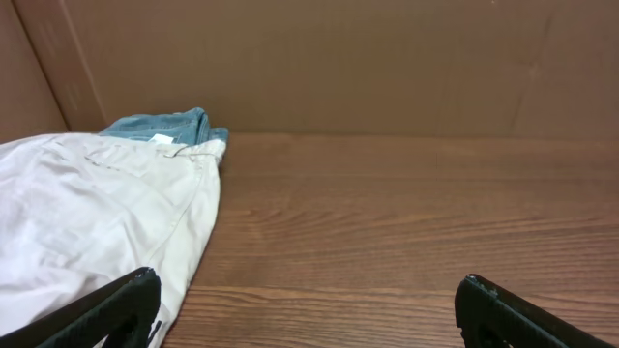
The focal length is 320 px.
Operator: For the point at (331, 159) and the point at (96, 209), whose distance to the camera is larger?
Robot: I'd go with the point at (331, 159).
